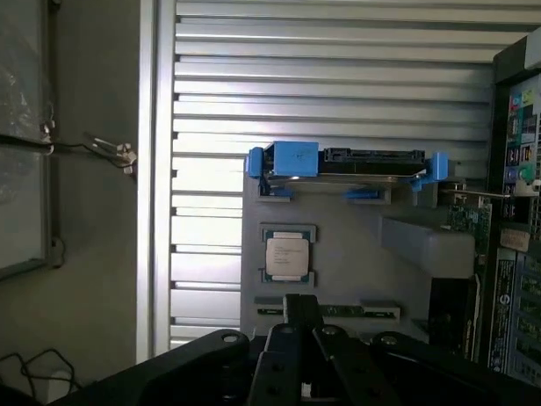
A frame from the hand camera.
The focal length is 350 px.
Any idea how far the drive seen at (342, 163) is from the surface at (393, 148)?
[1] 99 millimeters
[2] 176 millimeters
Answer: 2
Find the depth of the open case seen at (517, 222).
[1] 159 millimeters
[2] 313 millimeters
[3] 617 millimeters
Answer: 2
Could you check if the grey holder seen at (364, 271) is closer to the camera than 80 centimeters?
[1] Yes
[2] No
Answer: 1
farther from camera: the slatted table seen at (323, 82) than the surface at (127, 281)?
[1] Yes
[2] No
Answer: 2
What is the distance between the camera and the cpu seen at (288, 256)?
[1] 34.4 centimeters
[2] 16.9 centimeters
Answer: 1
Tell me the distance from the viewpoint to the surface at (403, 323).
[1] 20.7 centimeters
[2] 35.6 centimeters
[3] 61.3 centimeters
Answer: 2
